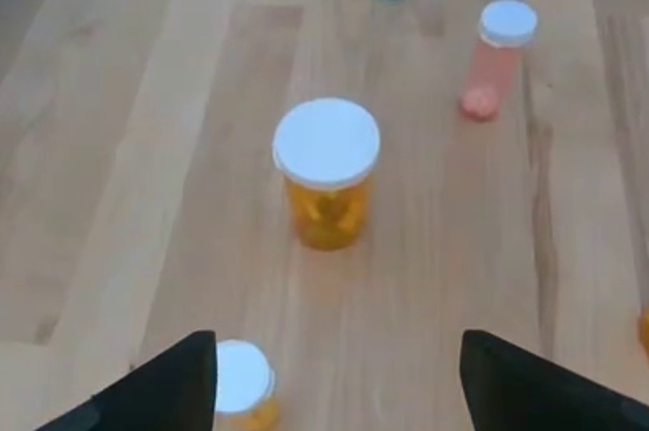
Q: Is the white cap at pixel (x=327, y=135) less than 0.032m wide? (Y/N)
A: N
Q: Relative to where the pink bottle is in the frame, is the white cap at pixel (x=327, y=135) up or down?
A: down
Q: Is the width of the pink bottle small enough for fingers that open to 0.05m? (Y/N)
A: Y
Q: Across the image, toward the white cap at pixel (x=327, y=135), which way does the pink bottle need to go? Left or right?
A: left
